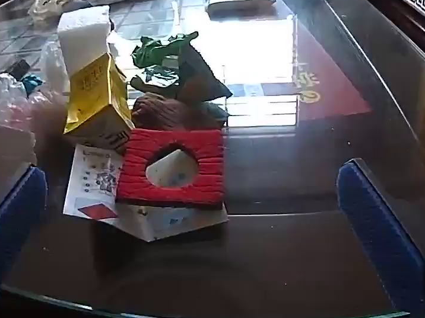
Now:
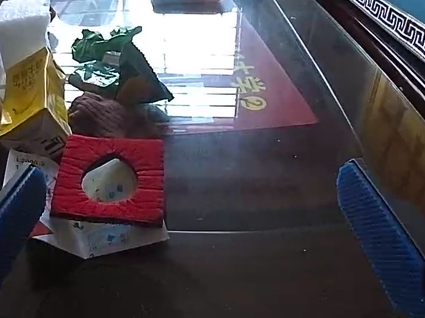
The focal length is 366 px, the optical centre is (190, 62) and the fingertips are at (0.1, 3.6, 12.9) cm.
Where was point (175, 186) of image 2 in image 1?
[235, 173]
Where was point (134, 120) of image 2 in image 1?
[194, 116]
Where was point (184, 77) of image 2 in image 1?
[242, 77]
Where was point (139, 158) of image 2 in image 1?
[199, 147]
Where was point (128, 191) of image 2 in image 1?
[190, 177]
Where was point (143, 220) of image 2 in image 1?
[204, 203]
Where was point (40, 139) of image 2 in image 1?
[105, 135]
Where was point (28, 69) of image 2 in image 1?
[91, 73]
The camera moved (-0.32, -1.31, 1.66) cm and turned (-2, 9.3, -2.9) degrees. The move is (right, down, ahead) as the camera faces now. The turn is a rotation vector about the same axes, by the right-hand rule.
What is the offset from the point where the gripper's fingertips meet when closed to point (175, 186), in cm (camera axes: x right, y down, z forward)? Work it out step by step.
Same point in image 1: (235, 173)
Lens distortion: small
Corrected for the turn = (235, 173) rotated by (2, -9.3, 2.9) degrees = (170, 159)
Disparity in y = 159 - 186 = -27 px
Pixels from centre = 159 - 62 = 97 px
Depth = (focal length · move down - pixels from centre · move ahead) / disparity = (366 · (-1.31) - 97 · 1.66) / (-27) = (-479.46 - 161.02) / (-27) = -640.48 / (-27) = 23.7 cm
Right of the camera ≈ -1.0 cm
Down from the camera ≈ 8.4 cm
Offset = (right, down, depth) - fingertips = (-1.0, 8.4, 23.7) - (0.1, 3.6, 12.9) = (-1.1, 4.8, 10.8) cm
Between the fingers? no
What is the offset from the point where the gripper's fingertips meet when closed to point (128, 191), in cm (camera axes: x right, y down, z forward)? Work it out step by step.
Same point in image 1: (190, 177)
Lens distortion: too large to triangulate
Depth by eye ≈ 21.4 cm
Right of the camera ≈ -3.8 cm
Down from the camera ≈ 8.0 cm
Offset = (right, down, depth) - fingertips = (-3.8, 8.0, 21.4) - (0.1, 3.6, 12.9) = (-3.9, 4.4, 8.5) cm
Between the fingers? no
